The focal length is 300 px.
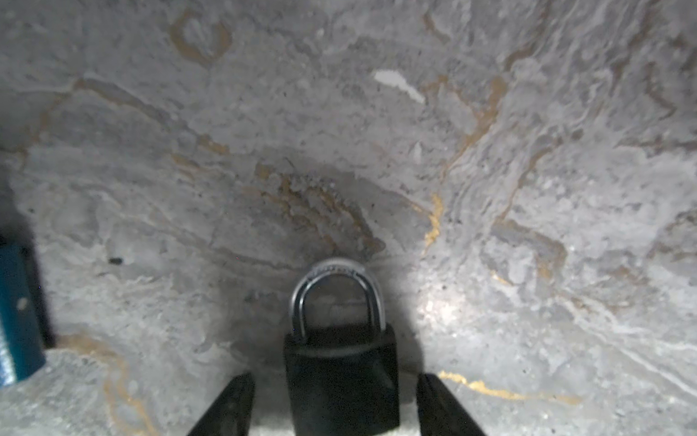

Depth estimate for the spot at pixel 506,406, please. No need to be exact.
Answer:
104mm
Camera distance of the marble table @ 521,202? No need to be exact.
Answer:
90mm
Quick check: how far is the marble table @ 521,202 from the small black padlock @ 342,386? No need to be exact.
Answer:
70mm
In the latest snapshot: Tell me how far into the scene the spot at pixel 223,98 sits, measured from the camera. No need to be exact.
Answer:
78mm
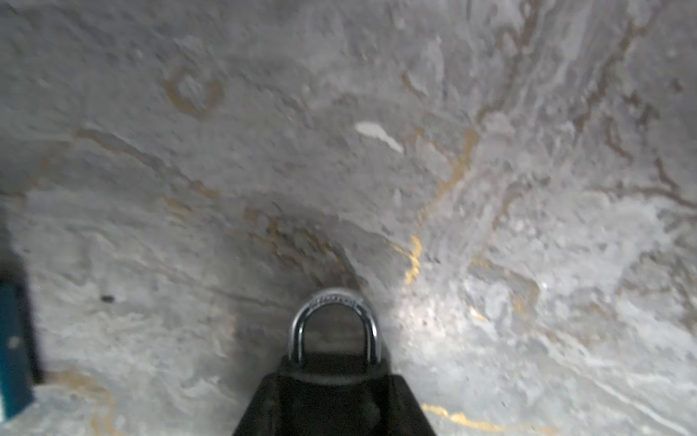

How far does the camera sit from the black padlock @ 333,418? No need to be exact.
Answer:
84mm
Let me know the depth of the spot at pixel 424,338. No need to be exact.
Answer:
98mm
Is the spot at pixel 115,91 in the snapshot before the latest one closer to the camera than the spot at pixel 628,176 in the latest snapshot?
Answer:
yes
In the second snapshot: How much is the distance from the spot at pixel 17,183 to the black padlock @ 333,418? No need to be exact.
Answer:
105mm
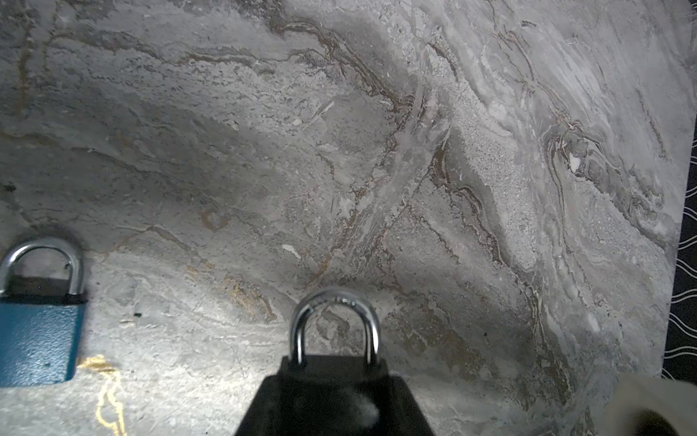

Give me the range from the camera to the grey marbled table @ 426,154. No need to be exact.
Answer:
250mm
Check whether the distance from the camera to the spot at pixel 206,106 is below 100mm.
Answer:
no
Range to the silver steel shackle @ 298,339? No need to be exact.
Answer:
88mm
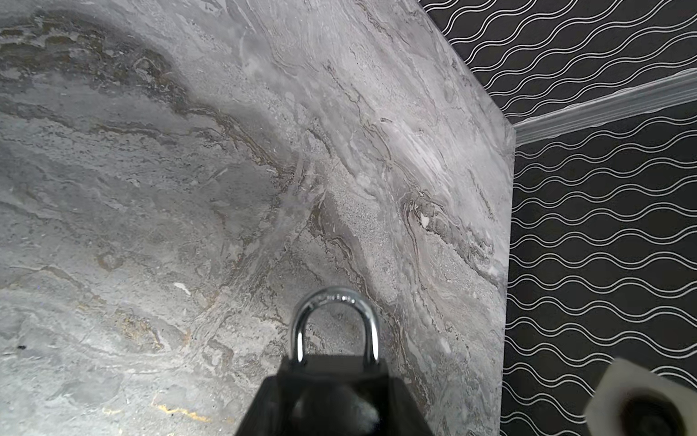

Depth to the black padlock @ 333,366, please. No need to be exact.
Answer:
89mm
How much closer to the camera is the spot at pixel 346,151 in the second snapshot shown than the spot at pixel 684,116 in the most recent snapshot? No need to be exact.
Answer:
474mm
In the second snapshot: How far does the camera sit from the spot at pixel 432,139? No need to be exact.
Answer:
88mm
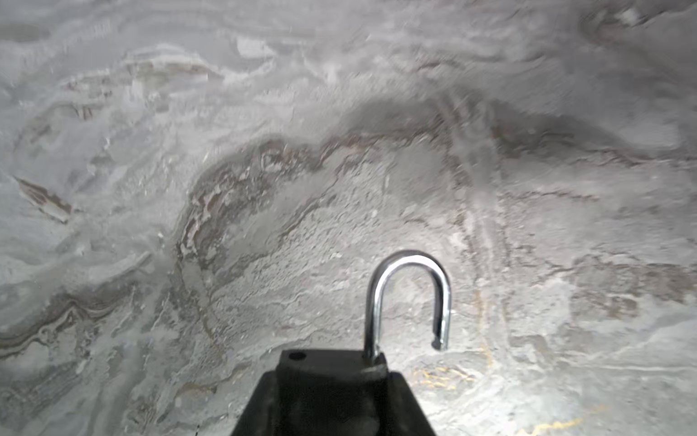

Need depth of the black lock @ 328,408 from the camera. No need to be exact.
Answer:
85mm
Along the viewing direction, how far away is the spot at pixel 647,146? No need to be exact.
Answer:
263mm
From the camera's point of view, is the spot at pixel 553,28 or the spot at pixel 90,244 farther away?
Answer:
the spot at pixel 553,28
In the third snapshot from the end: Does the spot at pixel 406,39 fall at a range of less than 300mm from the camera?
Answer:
yes
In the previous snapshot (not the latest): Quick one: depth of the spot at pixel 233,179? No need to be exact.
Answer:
266mm
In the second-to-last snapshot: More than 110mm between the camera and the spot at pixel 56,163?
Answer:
yes
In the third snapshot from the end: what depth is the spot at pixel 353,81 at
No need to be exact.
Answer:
218mm
